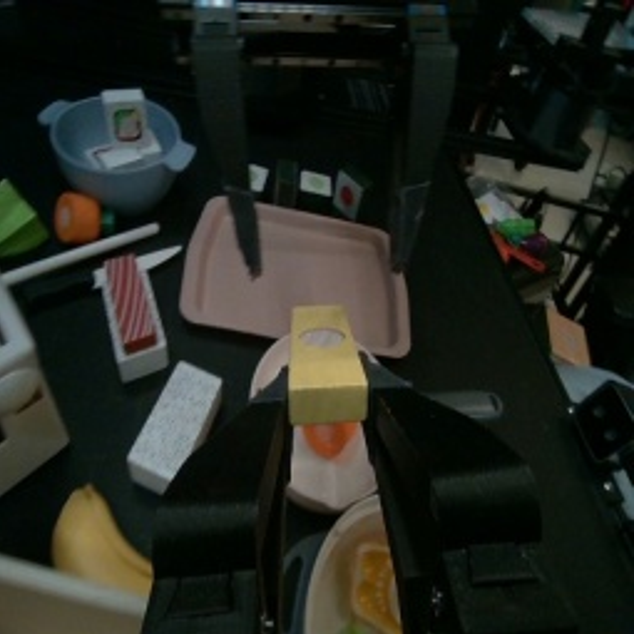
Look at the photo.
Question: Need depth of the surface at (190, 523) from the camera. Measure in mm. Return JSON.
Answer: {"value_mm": 70}

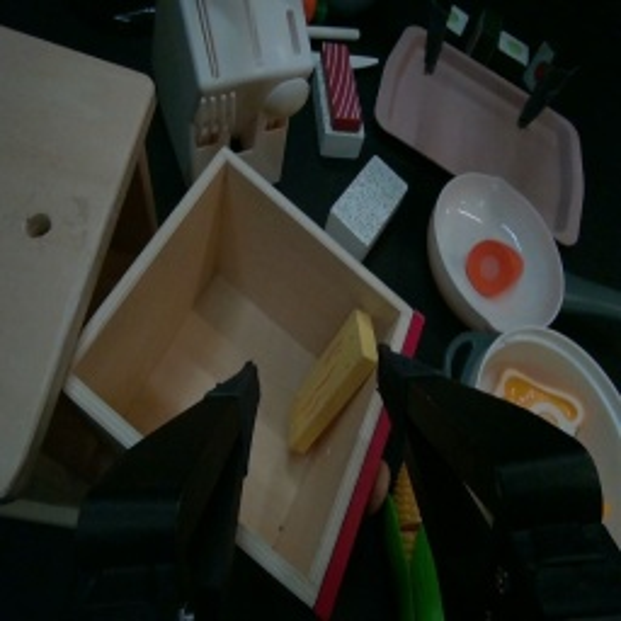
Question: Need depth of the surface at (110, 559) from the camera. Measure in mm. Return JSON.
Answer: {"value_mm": 69}

